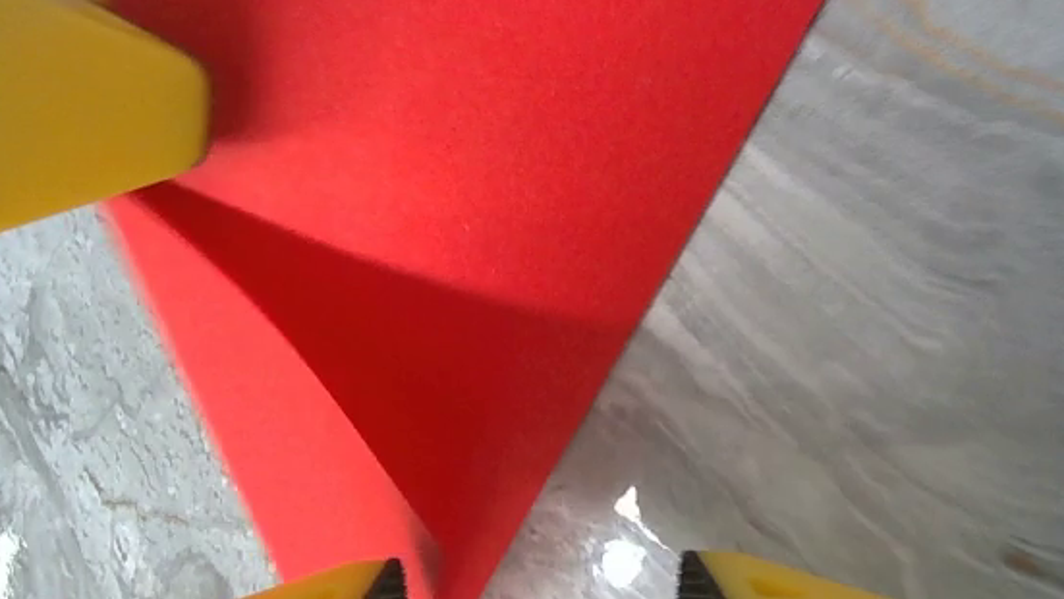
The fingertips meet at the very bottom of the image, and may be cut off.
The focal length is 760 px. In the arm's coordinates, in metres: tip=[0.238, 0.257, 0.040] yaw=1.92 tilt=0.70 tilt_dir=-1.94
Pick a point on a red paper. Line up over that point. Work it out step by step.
Red paper: at (495, 62)
Going straight down, the gripper lands at: (639, 530)
Offset right in the image ≈ -0.014 m
Offset up in the image ≈ 0.071 m
Image right, in the arm's axes = (cos(yaw), sin(yaw)) = (cos(1.92), sin(1.92)) = (-0.342, 0.940)
Image up, in the arm's axes = (-sin(yaw), cos(yaw)) = (-0.940, -0.342)
Move = offset right · image right + offset up · image up = -0.014 · (-0.342, 0.940) + 0.071 · (-0.940, -0.342) = (-0.062, -0.037) m
Goal = tip + move = (0.238, 0.257) + (-0.062, -0.037) = (0.176, 0.220) m
Distance to move = √((-0.062)² + (-0.037)²) = 0.072 m
Already lined up (within 0.02 m)? 0.072 ≥ 0.02, so no
